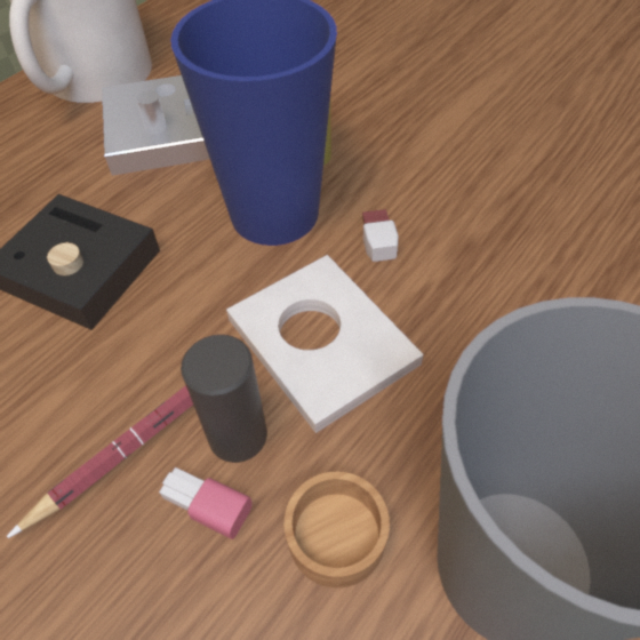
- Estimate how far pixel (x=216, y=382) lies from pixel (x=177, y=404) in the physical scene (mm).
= 62
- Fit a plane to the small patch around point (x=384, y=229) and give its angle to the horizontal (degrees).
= 0
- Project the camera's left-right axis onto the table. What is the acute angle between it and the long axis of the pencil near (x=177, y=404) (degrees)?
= 44
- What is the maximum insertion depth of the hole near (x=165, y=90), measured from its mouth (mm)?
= 5
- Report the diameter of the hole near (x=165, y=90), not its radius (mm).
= 14
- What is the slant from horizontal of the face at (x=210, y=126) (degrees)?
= 84
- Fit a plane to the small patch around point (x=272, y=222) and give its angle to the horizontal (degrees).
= 84
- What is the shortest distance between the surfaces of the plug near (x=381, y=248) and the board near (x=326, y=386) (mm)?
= 20
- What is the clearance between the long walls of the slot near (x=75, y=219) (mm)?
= 6
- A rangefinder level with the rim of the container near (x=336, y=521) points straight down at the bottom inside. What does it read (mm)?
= 16
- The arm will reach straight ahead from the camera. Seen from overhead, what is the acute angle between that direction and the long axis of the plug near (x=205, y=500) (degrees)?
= 62
